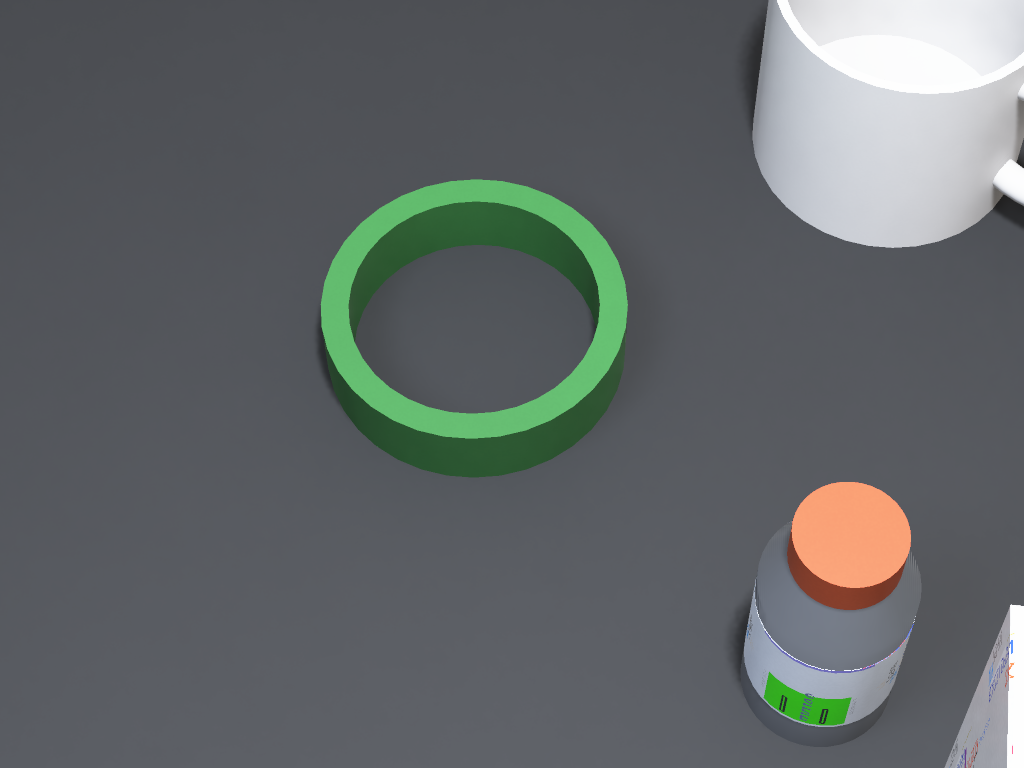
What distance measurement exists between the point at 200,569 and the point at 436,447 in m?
0.078

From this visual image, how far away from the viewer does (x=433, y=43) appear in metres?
0.776

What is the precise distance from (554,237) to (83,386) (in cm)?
15.3

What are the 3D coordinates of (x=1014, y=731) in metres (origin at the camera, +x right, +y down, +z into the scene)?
(0.087, 0.060, 0.397)

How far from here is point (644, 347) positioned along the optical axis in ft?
2.341

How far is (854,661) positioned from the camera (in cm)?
59.5

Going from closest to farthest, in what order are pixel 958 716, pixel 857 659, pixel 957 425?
pixel 857 659, pixel 958 716, pixel 957 425

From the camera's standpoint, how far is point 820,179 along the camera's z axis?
714mm

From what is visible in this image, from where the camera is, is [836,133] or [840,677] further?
[836,133]

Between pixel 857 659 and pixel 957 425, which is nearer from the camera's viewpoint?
pixel 857 659

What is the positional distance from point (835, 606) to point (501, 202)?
0.193 meters

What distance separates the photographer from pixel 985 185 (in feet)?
2.352

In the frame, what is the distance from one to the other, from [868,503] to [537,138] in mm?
220

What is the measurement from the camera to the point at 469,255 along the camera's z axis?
0.732m

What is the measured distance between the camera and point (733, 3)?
30.82 inches

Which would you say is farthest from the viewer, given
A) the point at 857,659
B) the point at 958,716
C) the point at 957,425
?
the point at 957,425

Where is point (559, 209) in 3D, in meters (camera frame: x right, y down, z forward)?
(0.015, -0.054, 0.711)

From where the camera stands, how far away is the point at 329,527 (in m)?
0.683

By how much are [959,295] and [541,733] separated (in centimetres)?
19.7

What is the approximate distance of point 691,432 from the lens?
0.698 m

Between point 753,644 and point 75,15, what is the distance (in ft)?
1.091

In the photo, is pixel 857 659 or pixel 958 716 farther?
pixel 958 716

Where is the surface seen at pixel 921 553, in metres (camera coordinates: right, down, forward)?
(0.121, 0.050, 0.676)
